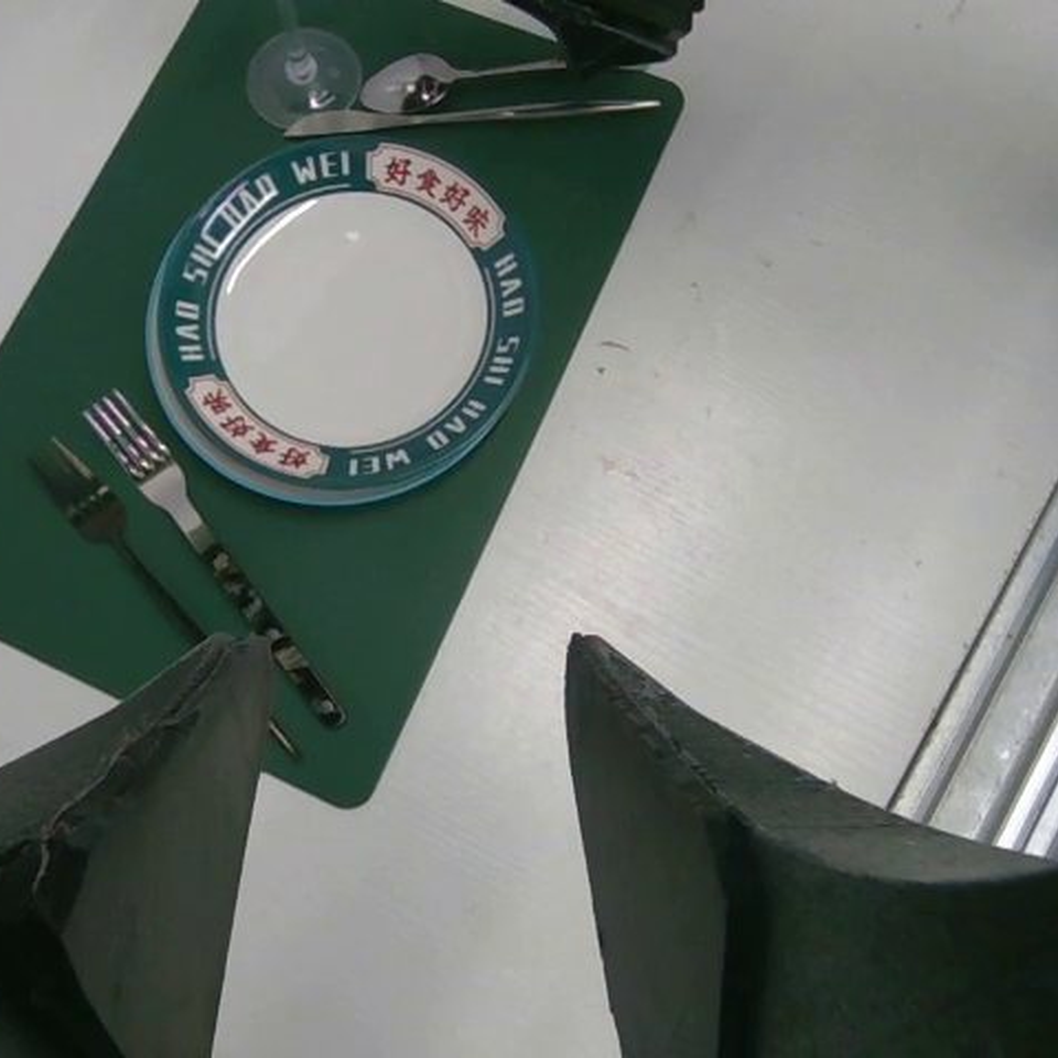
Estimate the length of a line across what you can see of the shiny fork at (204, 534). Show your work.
True span ≈ 22.3 cm
Opposite edges: (100, 400), (345, 715)
Span in pixels = √((345 - 100)² + (715 - 400)²) = 399 px
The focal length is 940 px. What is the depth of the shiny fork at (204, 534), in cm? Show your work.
Depth = focal length · true span / span in pixels = 940 · 22.3 / 399 = 52.5 cm
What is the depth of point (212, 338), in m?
0.503
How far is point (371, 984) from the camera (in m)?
0.466
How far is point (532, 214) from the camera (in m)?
0.522
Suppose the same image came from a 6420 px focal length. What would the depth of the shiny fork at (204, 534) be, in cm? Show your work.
Depth = focal length · true span / span in pixels = 6420 · 22.3 / 399 = 358.8 cm
